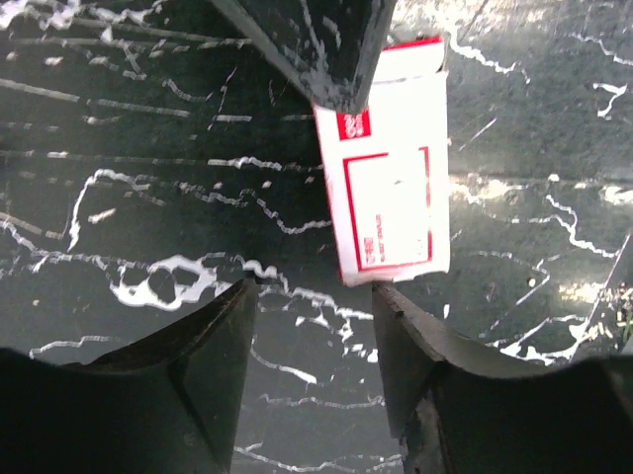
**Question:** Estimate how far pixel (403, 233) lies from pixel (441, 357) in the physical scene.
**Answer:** The direct distance between pixel (441, 357) and pixel (403, 233) works out to 47 mm.

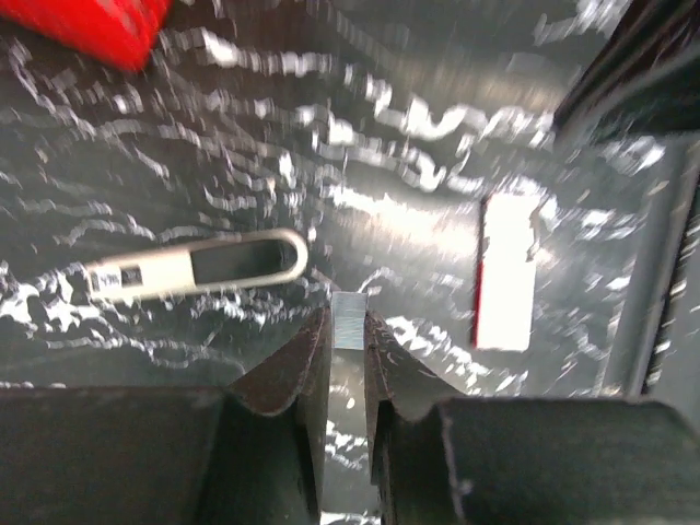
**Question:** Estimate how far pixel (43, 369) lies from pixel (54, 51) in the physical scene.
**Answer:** The direct distance between pixel (54, 51) and pixel (43, 369) works out to 238 mm.

